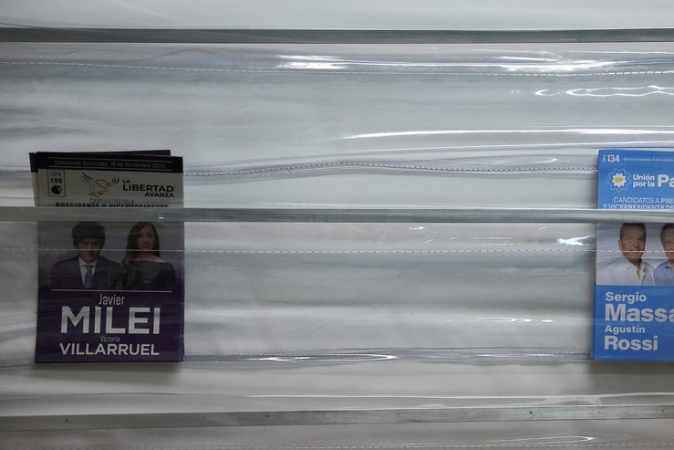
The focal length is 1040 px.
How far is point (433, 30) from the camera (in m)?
0.93
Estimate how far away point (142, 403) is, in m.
0.94
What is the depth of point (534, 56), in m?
0.95
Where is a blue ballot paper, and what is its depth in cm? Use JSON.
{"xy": [660, 258], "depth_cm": 93.8}
